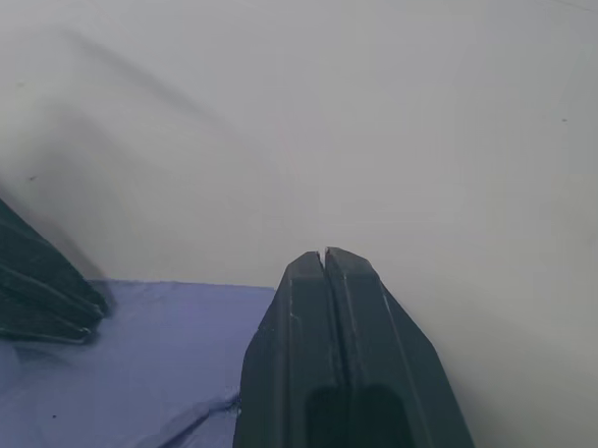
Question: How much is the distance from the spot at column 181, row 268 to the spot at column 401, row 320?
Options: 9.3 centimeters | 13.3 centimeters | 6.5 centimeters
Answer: 6.5 centimeters

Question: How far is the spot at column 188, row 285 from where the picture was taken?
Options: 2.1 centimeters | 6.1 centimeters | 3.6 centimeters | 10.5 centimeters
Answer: 10.5 centimeters

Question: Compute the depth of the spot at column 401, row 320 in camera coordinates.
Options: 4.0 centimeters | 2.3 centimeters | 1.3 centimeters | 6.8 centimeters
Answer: 6.8 centimeters

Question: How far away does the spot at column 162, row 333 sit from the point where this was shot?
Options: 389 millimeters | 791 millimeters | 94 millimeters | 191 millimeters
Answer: 94 millimeters

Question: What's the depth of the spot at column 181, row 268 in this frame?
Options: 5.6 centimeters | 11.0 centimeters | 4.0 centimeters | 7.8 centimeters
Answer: 11.0 centimeters

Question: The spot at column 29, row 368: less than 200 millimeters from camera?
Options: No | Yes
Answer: Yes

